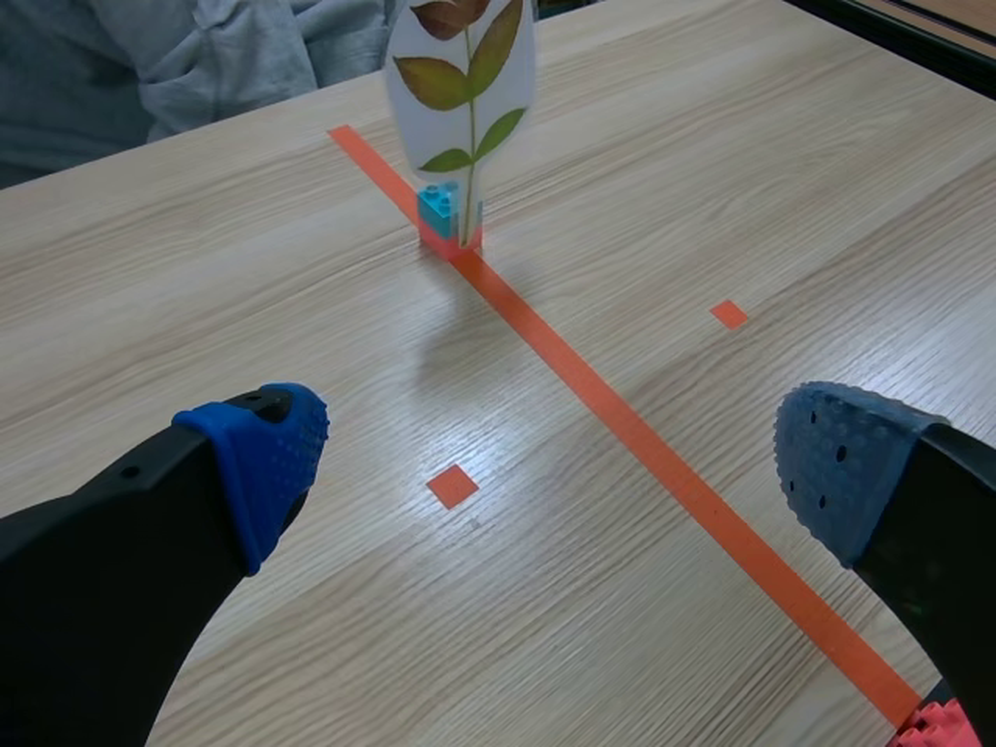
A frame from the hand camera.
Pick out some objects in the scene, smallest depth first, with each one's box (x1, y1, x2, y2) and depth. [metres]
1. blue toy brick: [775, 383, 945, 568]; 0.094 m
2. orange tape strip: [336, 131, 921, 727]; 0.278 m
3. paper plant cutout: [386, 0, 535, 244]; 0.313 m
4. orange tape square: [428, 465, 478, 509]; 0.321 m
5. blue toy brick: [419, 182, 482, 240]; 0.388 m
6. orange tape square: [711, 300, 749, 330]; 0.399 m
7. red toy brick: [419, 219, 482, 261]; 0.411 m
8. orange tape strip: [328, 126, 419, 226]; 0.472 m

